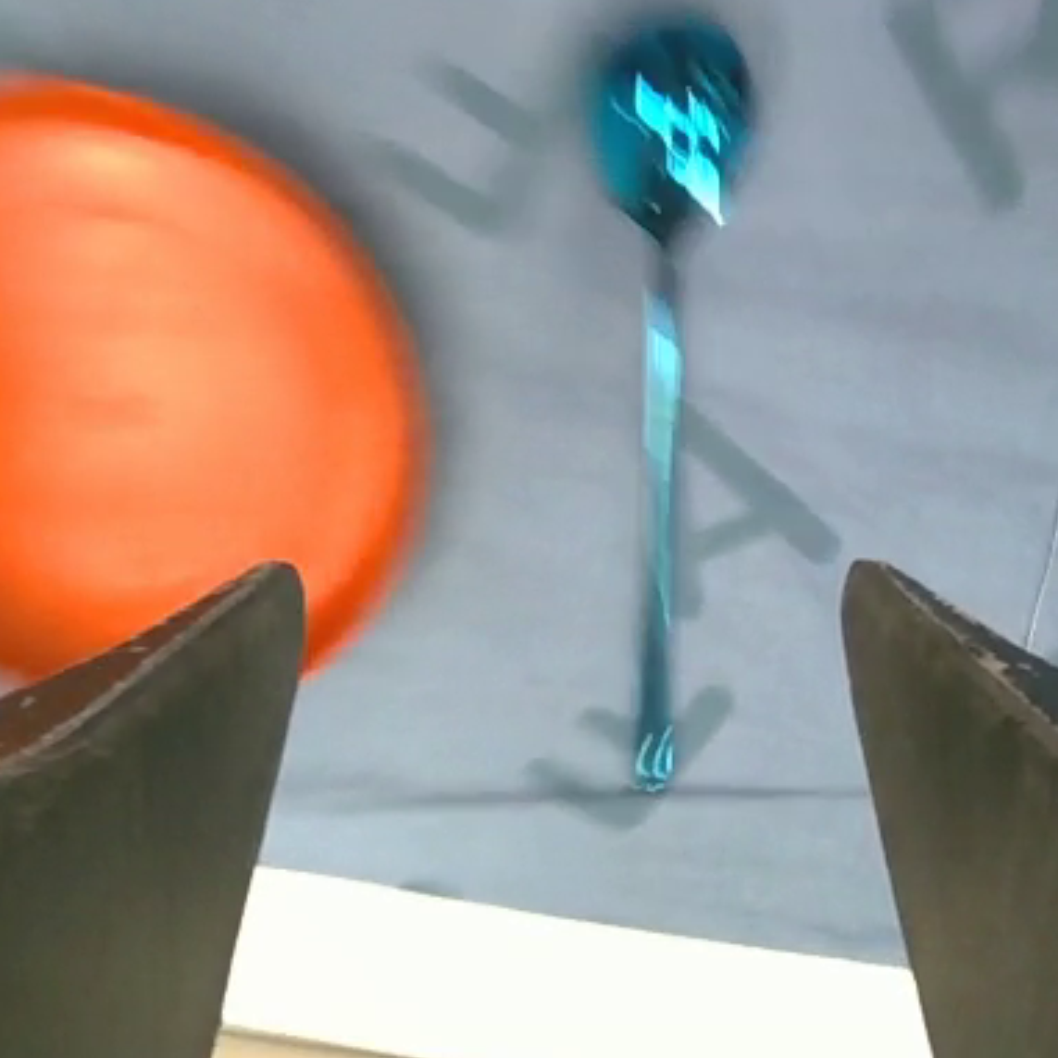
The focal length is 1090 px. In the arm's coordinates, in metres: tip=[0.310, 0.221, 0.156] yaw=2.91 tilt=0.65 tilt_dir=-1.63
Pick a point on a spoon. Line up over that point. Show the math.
Spoon: at (659, 134)
Going straight down, the gripper lands at: (643, 393)
Error right in the picture ≈ 0.004 m
Error up in the picture ≈ 0.063 m
Picture right, in the arm's axes = (cos(yaw), sin(yaw)) = (cos(2.91), sin(2.91)) = (-0.973, 0.230)
Picture up, in the arm's axes = (-sin(yaw), cos(yaw)) = (-0.230, -0.973)
Move = error right × picture right + error up × picture up = 0.004 × (-0.973, 0.230) + 0.063 × (-0.230, -0.973) = (-0.018, -0.060) m
Target = tip + move = (0.310, 0.221) + (-0.018, -0.060) = (0.292, 0.161) m
Length of the move = √((-0.018)² + (-0.060)²) = 0.063 m
Lined up to begin with (within 0.02 m)? 0.063 ≥ 0.02, so no
